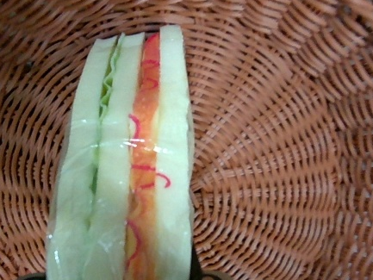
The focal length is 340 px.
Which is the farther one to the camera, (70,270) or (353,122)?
(353,122)

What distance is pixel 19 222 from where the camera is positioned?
20.1 cm

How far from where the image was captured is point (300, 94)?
0.652 ft

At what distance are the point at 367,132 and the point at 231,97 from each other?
78 mm

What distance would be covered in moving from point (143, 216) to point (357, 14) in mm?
135

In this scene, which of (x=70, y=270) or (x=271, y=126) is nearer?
(x=70, y=270)

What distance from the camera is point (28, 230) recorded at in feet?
0.664

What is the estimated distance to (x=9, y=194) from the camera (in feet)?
0.646

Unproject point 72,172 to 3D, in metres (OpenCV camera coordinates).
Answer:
(-0.044, 0.013, 0.128)

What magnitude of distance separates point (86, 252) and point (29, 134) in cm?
10.6

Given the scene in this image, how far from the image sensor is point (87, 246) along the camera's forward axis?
115 millimetres

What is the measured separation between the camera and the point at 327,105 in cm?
20.3

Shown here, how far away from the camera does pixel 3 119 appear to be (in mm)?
188

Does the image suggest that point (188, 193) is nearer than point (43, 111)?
Yes

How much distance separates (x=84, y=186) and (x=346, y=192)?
160 mm

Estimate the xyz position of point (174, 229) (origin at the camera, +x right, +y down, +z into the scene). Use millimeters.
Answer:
(-4, 33, 123)

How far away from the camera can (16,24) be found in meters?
0.162
